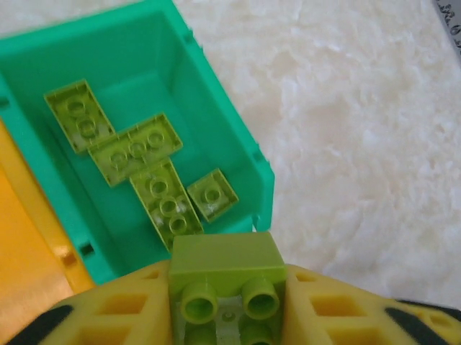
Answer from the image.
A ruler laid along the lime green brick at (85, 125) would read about 4.6 cm.
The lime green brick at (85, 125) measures 3.1 cm across.
